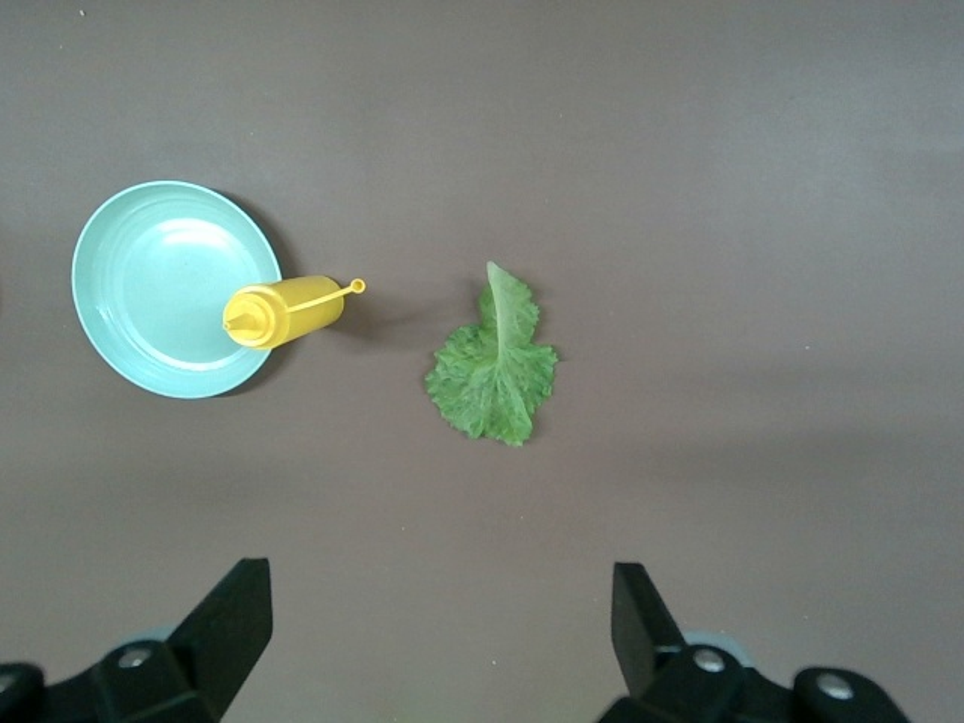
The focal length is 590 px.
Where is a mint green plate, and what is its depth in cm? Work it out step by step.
Pixel: (166, 252)
Edges: (158, 393), (188, 184)
Span in the image = √((188 - 158)² + (393 - 184)²) = 211 px
Actual span ≈ 19.7 cm
Distance = focal length × actual span / span in the image = 590 × 19.7 / 211 = 55.1 cm
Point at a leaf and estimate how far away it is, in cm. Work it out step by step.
Pixel: (490, 380)
Edges: (461, 430), (535, 304)
Span in the image = √((535 - 461)² + (430 - 304)²) = 146 px
Actual span ≈ 14.1 cm
Distance = focal length × actual span / span in the image = 590 × 14.1 / 146 = 57.0 cm
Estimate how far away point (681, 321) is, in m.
0.541
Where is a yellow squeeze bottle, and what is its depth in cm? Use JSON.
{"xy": [265, 315], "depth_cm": 40.2}
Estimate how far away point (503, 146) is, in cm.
51.7
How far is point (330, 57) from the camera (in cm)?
50.8
